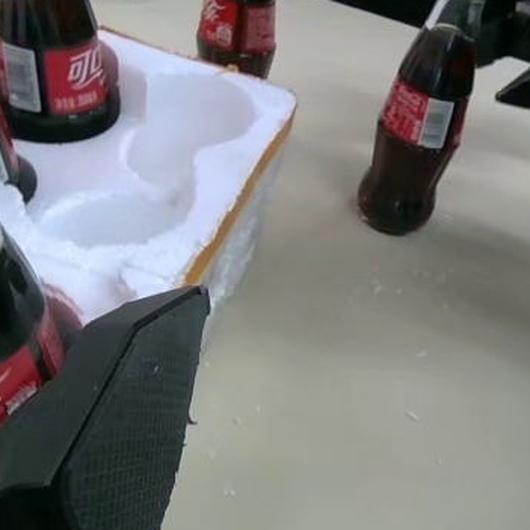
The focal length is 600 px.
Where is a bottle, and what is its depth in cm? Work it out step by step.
Location: (422, 117)
Opposite edges: (395, 84), (465, 111)
Size in the image = sqrt((465 - 395)^2 + (111 - 84)^2) = 75 px
Physical size ≈ 4.6 cm
Distance = focal length * physical size / size in the image = 600 * 4.6 / 75 = 36.8 cm
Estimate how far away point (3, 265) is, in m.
0.16
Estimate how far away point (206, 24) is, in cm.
41.0
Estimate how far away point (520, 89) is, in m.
0.36
